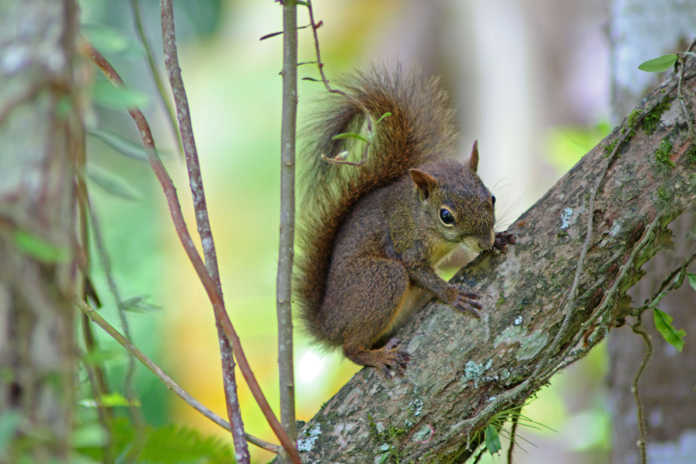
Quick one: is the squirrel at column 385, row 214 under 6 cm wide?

no

